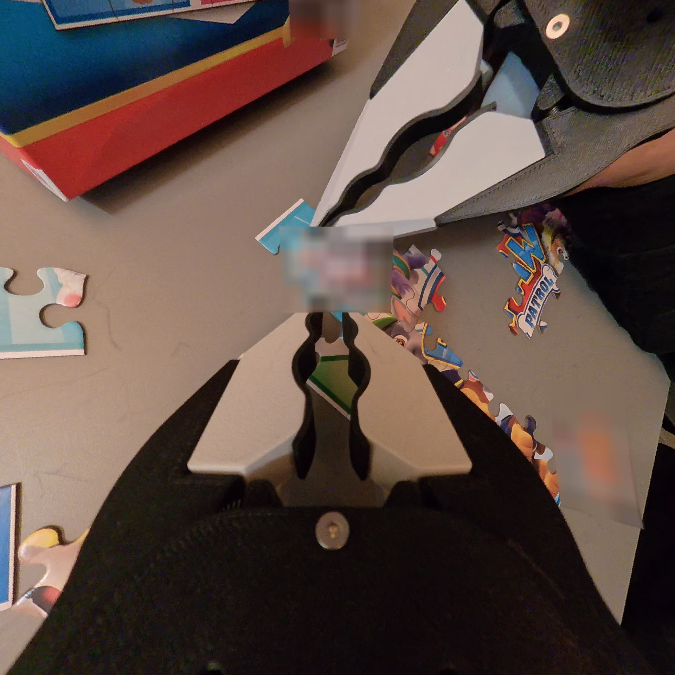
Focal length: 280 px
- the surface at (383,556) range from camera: 0.05 m
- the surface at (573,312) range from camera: 0.25 m
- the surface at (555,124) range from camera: 0.09 m
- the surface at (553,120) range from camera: 0.09 m
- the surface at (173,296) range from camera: 0.13 m
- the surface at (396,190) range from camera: 0.12 m
